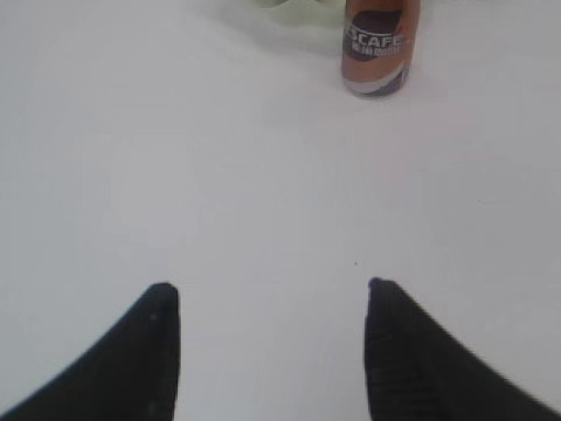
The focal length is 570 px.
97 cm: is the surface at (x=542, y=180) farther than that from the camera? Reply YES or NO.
NO
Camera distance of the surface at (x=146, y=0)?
57.9 cm
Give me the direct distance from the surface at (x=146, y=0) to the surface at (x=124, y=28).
4.8 cm
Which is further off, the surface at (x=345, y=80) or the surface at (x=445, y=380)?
the surface at (x=345, y=80)
